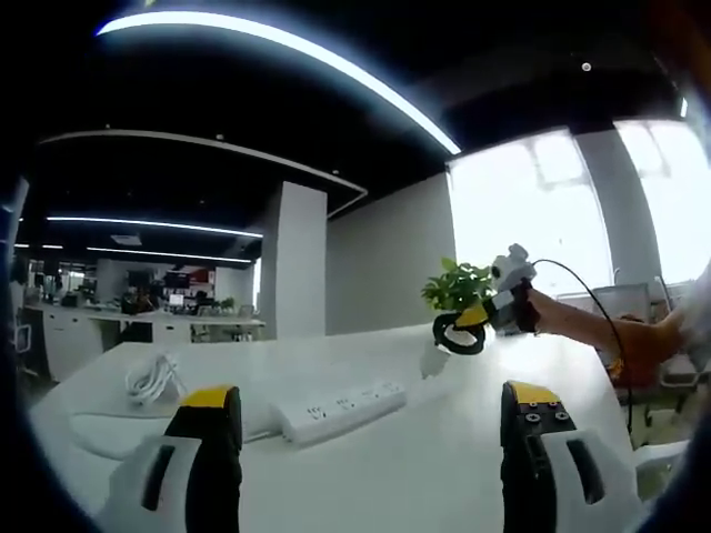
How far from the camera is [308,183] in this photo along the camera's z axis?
3084 millimetres

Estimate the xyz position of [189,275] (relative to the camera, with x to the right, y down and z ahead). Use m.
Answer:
(-3.858, -0.090, 4.061)

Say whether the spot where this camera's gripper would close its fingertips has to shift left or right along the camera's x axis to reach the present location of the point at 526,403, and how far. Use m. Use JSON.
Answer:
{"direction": "right", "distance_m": 0.071}

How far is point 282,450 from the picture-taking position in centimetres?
18.8

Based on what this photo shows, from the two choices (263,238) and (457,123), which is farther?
(263,238)

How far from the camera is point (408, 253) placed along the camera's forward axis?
2.902 meters

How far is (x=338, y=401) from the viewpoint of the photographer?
28.0 centimetres

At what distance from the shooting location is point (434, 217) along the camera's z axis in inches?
104.95

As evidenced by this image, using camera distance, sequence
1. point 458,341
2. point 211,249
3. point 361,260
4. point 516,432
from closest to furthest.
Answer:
point 516,432
point 458,341
point 361,260
point 211,249

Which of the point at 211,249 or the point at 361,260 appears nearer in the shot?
the point at 361,260

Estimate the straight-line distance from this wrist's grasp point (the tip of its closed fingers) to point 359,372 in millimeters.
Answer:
424

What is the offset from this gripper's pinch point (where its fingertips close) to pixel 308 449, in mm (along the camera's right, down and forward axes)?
(-59, 129, 73)

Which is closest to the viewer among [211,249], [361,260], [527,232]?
[527,232]

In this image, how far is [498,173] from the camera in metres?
2.123

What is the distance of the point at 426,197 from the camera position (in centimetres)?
277.4

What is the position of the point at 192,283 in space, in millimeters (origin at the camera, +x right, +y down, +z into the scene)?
(-3775, 79, 4092)

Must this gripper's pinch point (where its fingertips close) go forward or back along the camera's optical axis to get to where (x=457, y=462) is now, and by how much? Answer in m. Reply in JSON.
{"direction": "forward", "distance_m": 0.038}

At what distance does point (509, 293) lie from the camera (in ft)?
1.031

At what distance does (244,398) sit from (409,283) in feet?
8.660

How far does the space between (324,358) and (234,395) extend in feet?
2.028

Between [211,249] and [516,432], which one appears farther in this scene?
[211,249]

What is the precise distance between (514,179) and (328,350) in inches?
97.67

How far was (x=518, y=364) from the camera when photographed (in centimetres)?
44.8

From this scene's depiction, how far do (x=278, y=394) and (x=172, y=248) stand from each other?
5525 millimetres

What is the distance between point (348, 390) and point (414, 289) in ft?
8.389

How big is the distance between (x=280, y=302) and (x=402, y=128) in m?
2.422

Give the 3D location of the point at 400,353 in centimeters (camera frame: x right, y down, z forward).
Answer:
(10.8, 23.3, 71.6)
